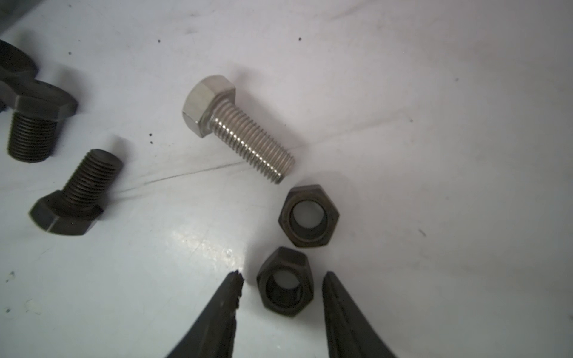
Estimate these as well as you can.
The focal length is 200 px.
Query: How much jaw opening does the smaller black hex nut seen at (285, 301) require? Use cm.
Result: Roughly 2.4 centimetres
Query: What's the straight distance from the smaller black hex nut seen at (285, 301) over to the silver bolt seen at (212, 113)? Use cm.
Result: Roughly 8.4 centimetres
